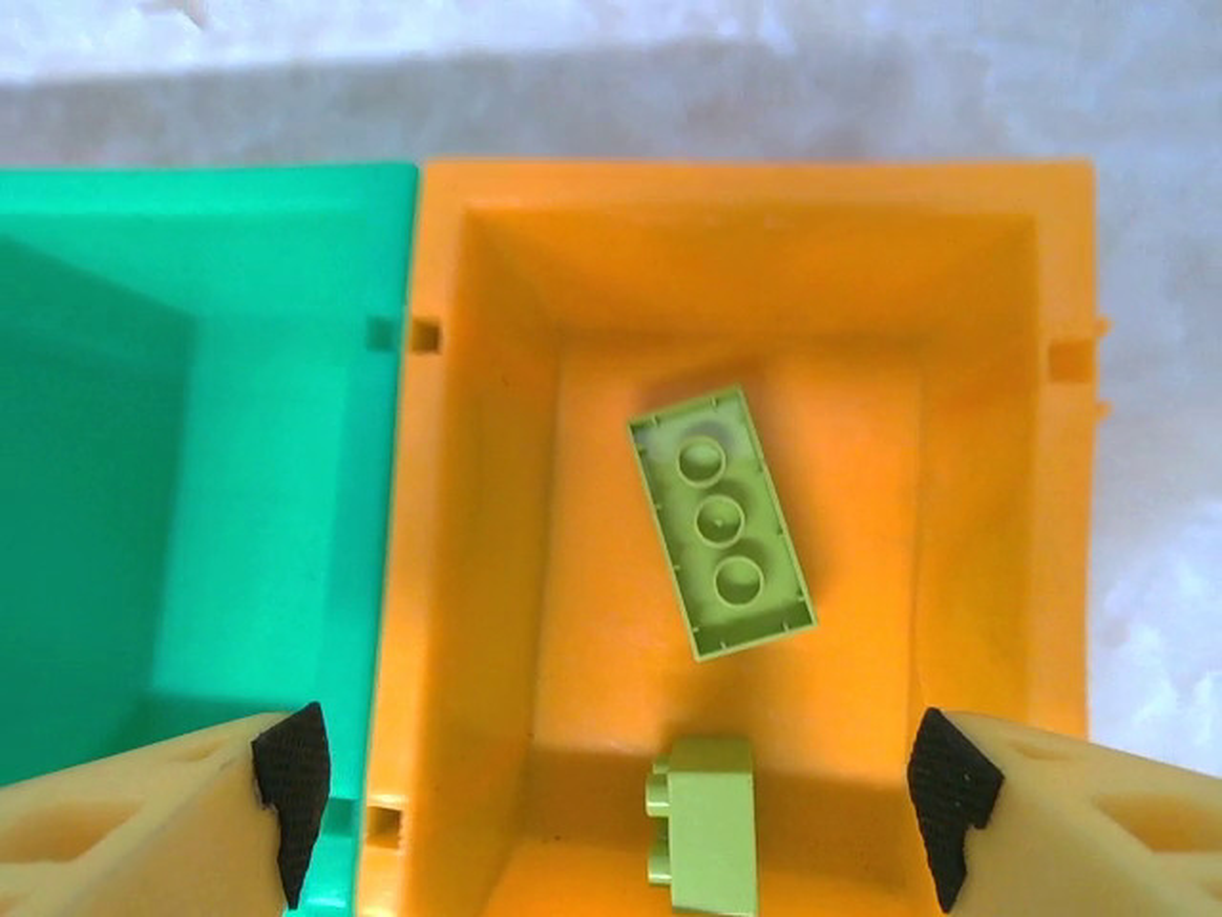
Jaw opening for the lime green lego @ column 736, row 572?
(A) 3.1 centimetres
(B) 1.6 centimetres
A

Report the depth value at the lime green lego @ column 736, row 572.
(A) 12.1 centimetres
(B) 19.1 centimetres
B

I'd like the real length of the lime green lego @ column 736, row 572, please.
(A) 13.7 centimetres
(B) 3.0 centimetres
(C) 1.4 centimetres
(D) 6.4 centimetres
D

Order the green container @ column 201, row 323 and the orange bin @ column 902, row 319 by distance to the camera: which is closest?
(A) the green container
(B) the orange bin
B

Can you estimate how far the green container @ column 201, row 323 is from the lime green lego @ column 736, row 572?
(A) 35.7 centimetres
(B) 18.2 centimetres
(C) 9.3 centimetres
B

